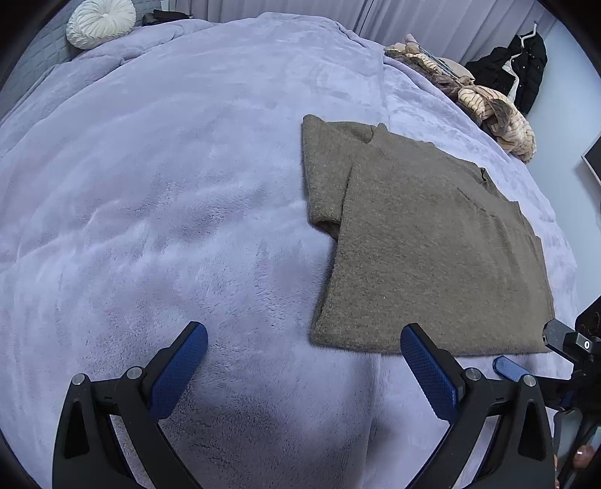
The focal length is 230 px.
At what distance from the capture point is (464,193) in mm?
231

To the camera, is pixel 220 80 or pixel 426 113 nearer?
pixel 220 80

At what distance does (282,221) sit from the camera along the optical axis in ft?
0.536

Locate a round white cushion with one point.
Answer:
(101, 22)

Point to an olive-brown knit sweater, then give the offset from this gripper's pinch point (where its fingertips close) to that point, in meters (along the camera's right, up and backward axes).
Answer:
[431, 248], offset (0.114, 0.041, -0.052)

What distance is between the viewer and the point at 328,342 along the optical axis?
131 millimetres

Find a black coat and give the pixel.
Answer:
(526, 63)

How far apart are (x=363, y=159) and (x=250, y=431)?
0.246m

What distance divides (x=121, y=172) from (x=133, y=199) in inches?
1.47

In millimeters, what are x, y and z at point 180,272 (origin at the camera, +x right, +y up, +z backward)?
(-73, -10, -124)

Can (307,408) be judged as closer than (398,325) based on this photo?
Yes

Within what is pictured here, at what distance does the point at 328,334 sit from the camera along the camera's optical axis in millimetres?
131

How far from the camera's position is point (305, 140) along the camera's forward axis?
0.211 meters

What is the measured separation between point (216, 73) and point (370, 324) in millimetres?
358

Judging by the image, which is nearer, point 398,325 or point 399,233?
point 398,325

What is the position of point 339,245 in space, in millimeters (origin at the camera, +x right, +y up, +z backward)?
(24, 6, -152)

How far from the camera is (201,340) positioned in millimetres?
101

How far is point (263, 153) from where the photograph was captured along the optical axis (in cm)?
19.5

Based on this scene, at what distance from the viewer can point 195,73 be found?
227 millimetres

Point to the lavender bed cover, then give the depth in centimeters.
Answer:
[169,187], 15.1 centimeters

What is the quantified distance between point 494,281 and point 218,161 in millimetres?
306
